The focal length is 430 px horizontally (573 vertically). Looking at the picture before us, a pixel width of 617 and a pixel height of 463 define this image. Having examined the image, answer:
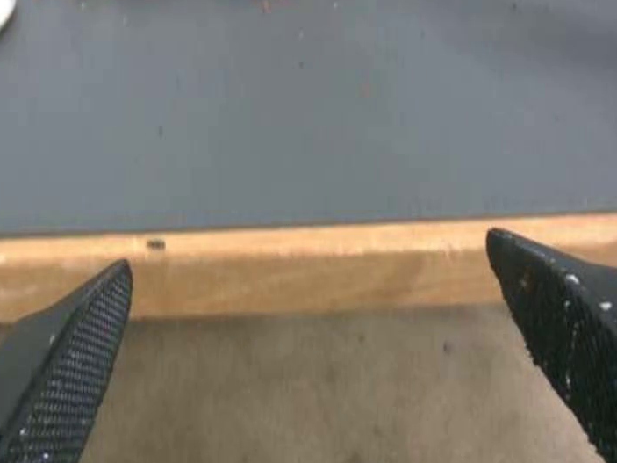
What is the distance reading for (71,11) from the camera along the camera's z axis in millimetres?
246

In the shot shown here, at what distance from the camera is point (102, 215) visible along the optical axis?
0.446ft

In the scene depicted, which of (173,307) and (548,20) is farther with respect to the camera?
(548,20)

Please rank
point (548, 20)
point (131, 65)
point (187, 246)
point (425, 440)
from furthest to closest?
point (425, 440), point (548, 20), point (131, 65), point (187, 246)

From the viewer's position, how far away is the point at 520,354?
1.12 meters

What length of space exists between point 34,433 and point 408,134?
0.505 feet

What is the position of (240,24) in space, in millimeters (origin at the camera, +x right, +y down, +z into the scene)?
(-40, -92, 249)

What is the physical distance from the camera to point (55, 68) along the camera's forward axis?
198 mm

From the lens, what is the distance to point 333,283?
0.14 metres

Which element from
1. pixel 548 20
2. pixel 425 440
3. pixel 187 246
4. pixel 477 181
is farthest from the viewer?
pixel 425 440

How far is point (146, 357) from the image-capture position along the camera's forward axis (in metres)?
0.99

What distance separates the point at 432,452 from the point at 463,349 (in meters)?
0.25

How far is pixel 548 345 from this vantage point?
0.325 ft

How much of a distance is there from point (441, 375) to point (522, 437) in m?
0.19

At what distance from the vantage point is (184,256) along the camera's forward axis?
0.430 feet

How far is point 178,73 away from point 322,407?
0.84m

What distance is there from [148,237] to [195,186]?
0.078 feet

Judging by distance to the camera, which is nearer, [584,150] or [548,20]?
[584,150]

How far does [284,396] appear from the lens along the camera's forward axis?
0.96 meters

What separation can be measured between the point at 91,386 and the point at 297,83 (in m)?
0.15

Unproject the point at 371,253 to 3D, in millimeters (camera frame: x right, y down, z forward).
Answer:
(20, 5, 140)

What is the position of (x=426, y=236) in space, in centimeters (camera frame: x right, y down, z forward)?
(3.9, 0.1, 14.5)

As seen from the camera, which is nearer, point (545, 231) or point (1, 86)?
point (545, 231)
